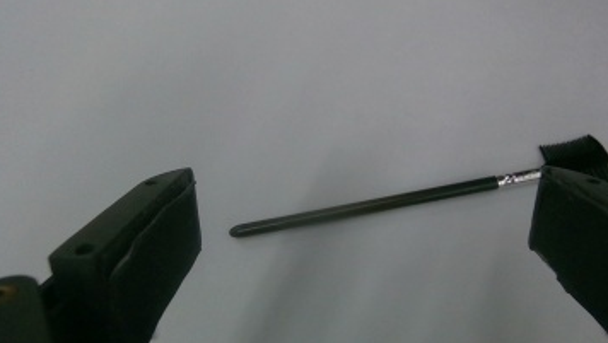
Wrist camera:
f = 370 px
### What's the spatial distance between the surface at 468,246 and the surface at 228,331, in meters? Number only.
0.104

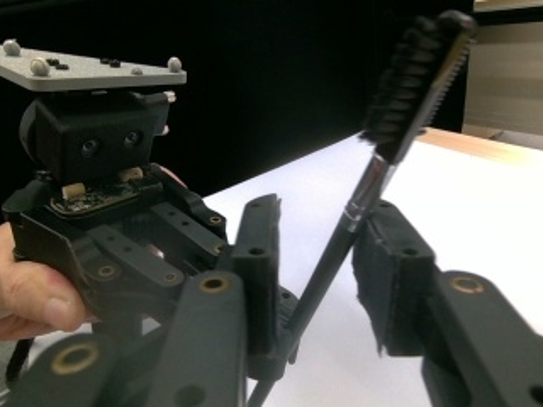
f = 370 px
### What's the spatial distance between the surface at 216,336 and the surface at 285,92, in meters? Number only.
0.909

